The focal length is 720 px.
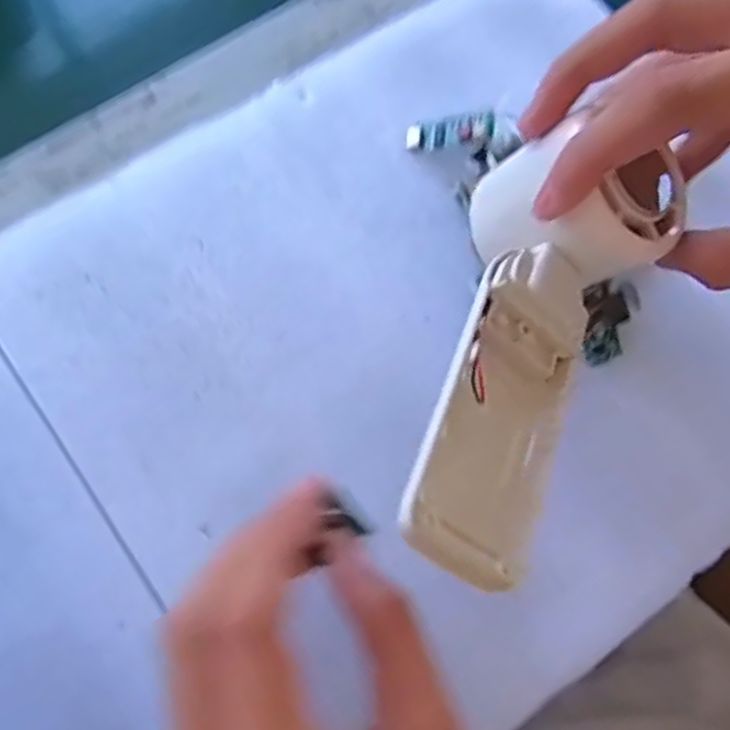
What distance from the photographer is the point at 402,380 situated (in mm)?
280

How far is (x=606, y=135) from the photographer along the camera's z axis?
20.4 cm

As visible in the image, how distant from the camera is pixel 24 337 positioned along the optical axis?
0.28 meters

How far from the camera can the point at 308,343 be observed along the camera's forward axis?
0.29 meters

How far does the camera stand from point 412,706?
19.6 centimetres

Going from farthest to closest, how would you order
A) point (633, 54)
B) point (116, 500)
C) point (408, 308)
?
point (408, 308) > point (116, 500) > point (633, 54)

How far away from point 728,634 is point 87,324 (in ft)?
1.40

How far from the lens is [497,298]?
229 mm

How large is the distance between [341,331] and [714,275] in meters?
0.14

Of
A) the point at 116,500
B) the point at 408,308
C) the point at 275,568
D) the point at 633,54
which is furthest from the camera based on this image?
the point at 408,308

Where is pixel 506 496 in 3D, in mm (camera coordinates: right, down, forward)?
(42, 39, 211)

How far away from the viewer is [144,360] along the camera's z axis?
0.28 metres

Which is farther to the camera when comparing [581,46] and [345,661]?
[581,46]

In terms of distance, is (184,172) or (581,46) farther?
(184,172)

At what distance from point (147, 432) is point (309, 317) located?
78 millimetres

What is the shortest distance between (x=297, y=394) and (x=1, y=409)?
0.373 feet

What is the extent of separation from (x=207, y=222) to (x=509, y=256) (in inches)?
5.39

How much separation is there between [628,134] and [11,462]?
9.46 inches

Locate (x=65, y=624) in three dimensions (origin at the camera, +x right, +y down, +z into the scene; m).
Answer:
(-0.106, 0.092, 0.251)

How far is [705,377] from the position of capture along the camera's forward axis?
290mm

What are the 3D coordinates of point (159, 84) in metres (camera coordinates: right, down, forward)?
(-0.107, -0.145, 0.373)

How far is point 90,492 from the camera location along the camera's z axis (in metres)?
0.27

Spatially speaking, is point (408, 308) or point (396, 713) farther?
point (408, 308)
